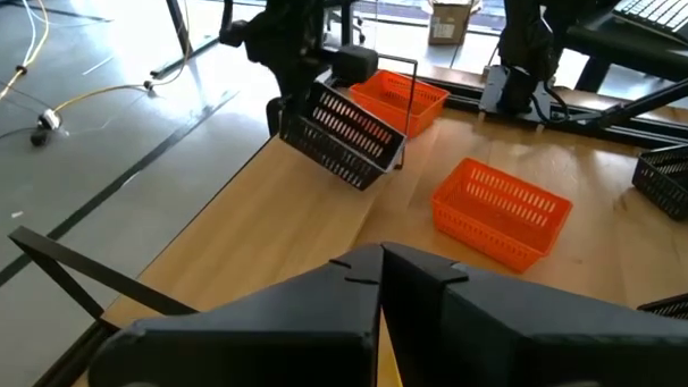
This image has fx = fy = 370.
The spot at (92, 91) to the spot at (522, 207), how far? Answer in inches. Answer in JSON. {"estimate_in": 114.4}
Judge whether the spot at (522, 207) lies more than 30 inches away from the camera. Answer in JSON. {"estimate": false}
Identify the one closer to the camera: the spot at (517, 162) or the spot at (312, 50). Answer in JSON. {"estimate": "spot at (312, 50)"}
Now find how far the spot at (166, 280) is from the spot at (136, 188). Answer in inches. Answer in JSON. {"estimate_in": 63.6}
I need to know which is nearer the camera, the spot at (166, 280) or the spot at (136, 188). Answer in JSON. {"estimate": "spot at (166, 280)"}
At what distance from the camera does the spot at (92, 91) appear? Answer in inches. Answer in JSON. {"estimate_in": 99.1}
How far is the spot at (517, 162) to the spot at (312, 50)? Answer in inches. Answer in JSON. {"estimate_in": 15.7}
